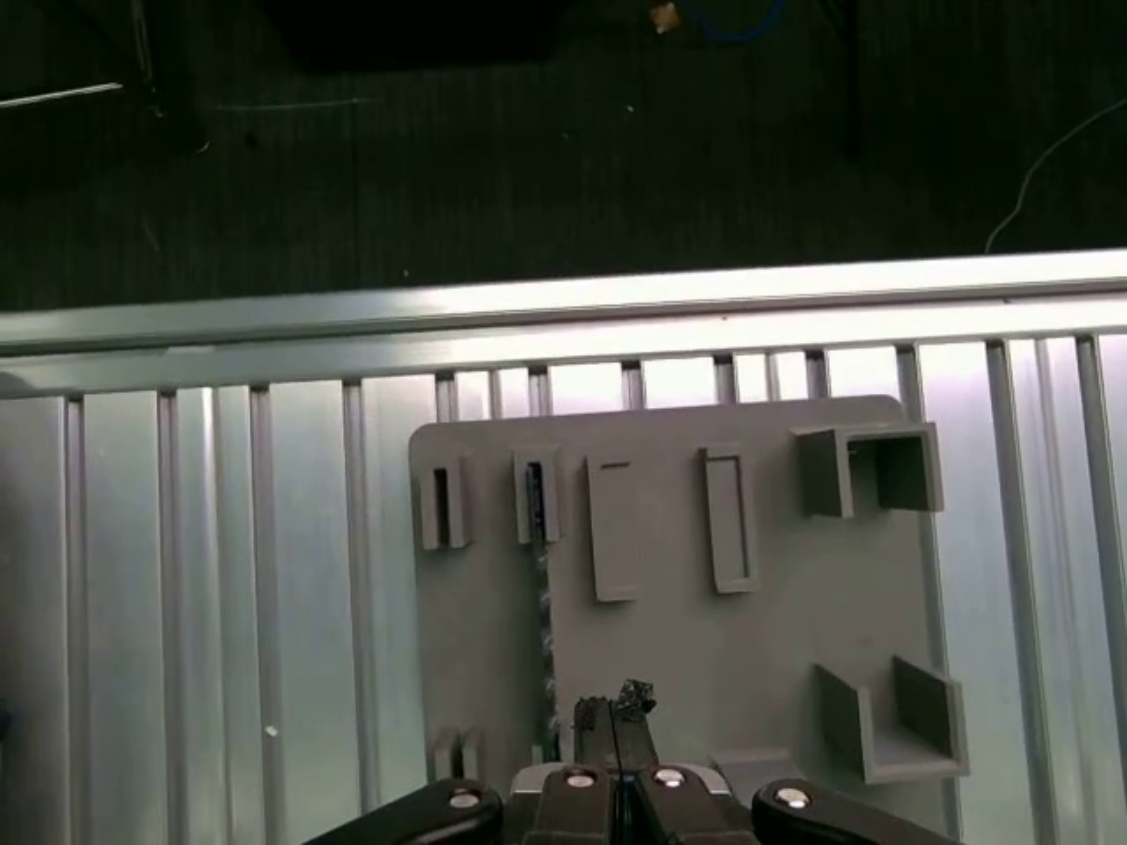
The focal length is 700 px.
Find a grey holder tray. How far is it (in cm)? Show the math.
Pixel: (736, 567)
Edges: (420, 642), (927, 610)
Size in the image = √((927 − 420)² + (642 − 610)²) = 508 px
Real size ≈ 20.9 cm
Depth = focal length × real size ÷ size in the image = 700 × 20.9 ÷ 508 = 28.8 cm
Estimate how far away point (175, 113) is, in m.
1.122
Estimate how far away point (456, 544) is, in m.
0.263
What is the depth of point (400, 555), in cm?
29.1
